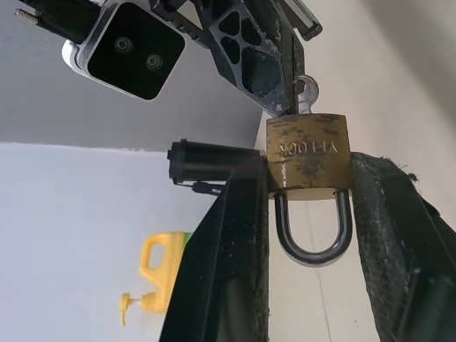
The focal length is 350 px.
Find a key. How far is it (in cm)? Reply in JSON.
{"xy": [303, 94], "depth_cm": 11.6}
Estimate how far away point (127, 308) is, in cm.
66.9
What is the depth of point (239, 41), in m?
0.12
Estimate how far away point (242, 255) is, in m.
0.06
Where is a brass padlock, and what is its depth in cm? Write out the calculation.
Position in the image: (307, 152)
Opposite edges: (306, 114), (315, 265)
Apparent size = sqrt((315 - 306)^2 + (265 - 114)^2) = 151 px
Physical size: about 4.3 cm
Distance = focal length * physical size / apparent size = 350 * 4.3 / 151 = 10.0 cm
